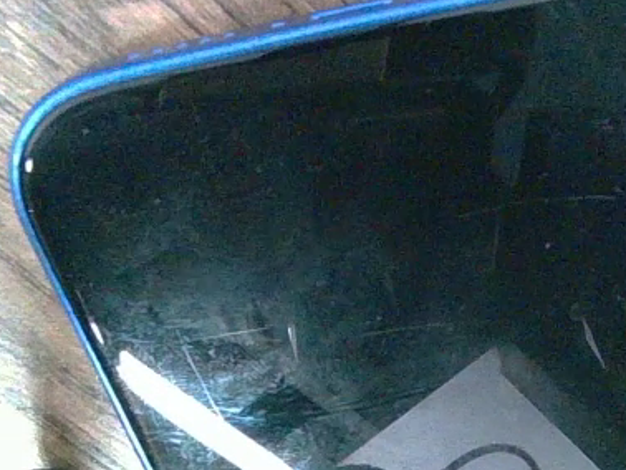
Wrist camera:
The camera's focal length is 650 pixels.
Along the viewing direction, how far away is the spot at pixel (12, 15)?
approximately 6.9 cm
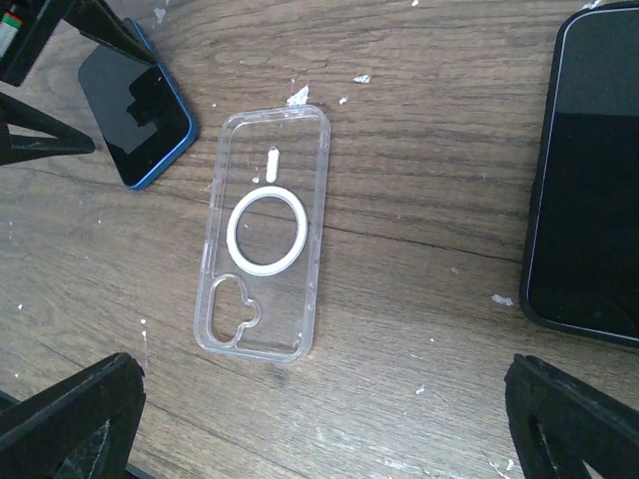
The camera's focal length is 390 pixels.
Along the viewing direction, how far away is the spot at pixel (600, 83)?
approximately 17.4 cm
